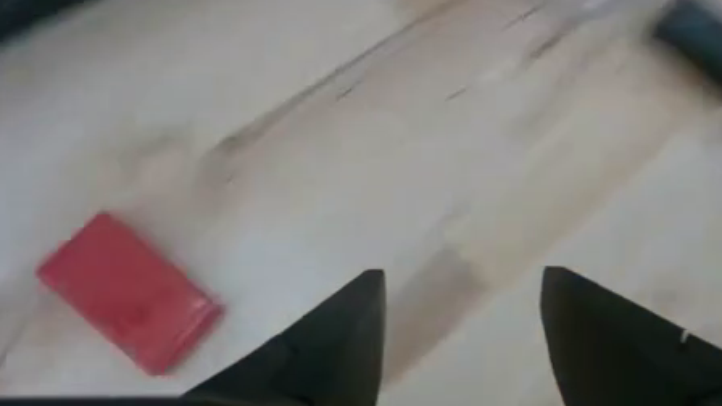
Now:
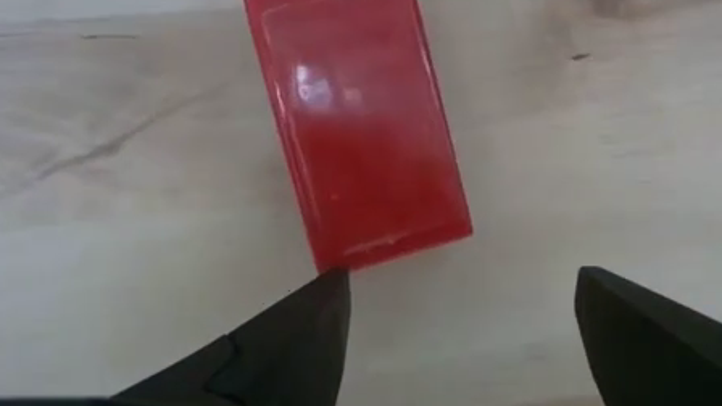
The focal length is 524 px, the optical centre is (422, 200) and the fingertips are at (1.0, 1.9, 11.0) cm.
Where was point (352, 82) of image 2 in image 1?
[109, 273]
